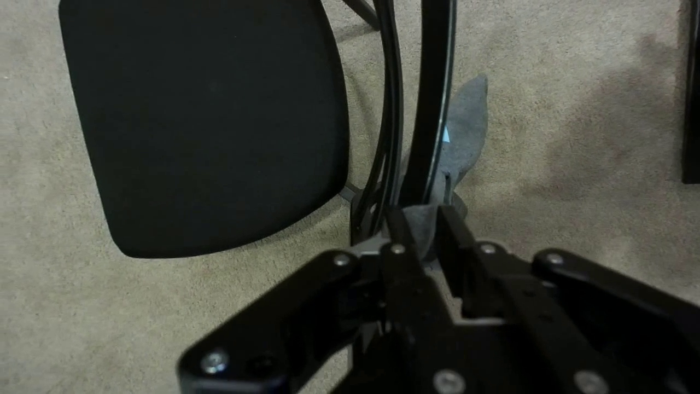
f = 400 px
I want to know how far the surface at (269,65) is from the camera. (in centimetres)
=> 58.4 centimetres
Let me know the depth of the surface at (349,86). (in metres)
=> 1.045 metres
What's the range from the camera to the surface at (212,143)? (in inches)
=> 24.1 inches
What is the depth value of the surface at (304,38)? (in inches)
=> 22.8 inches
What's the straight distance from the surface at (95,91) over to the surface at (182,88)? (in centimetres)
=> 15.0 centimetres
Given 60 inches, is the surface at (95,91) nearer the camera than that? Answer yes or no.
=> Yes
